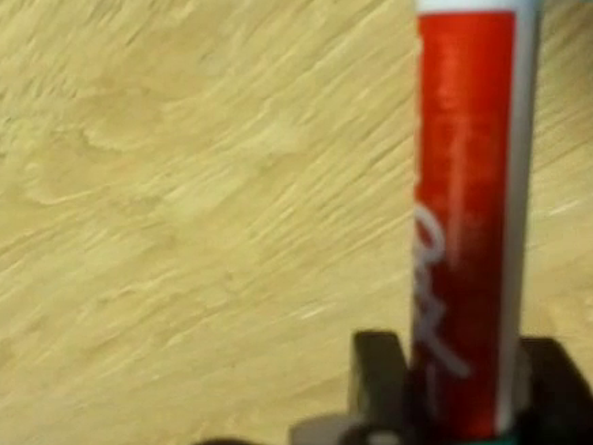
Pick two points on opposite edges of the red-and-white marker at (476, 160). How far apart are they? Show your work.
Actual size ≈ 1.6 cm
Edges: (418, 157), (529, 163)
Size in pixels = √((529 - 418)² + (163 - 157)²) = 111 px
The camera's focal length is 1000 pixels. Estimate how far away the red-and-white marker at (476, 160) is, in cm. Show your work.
Distance from the camera = focal length · actual size / size in pixels = 1000 · 1.6 / 111 = 14.4 cm
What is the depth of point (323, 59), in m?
0.26
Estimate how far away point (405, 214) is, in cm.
31.4
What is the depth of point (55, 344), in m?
0.46
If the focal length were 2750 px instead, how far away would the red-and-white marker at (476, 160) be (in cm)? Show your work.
Distance from the camera = focal length · actual size / size in pixels = 2750 · 1.6 / 111 = 39.6 cm
